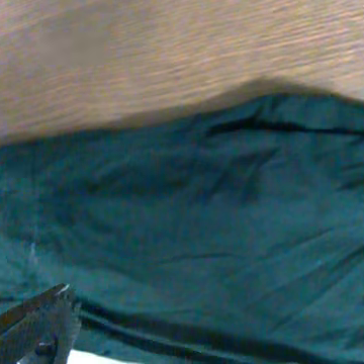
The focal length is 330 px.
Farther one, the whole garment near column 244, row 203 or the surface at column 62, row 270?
the surface at column 62, row 270
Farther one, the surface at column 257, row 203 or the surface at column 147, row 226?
the surface at column 147, row 226
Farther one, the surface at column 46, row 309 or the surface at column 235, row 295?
the surface at column 235, row 295
